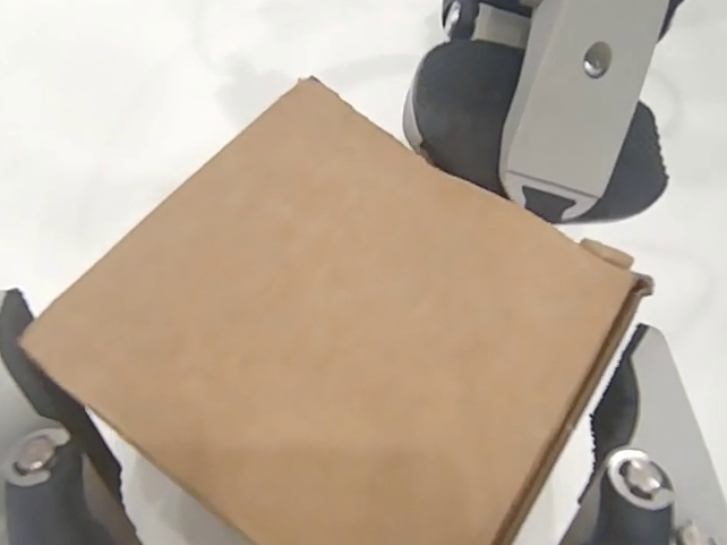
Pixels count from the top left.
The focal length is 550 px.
**Width of the carton at pixel <340, 401> please.**
Just about 3 inches.

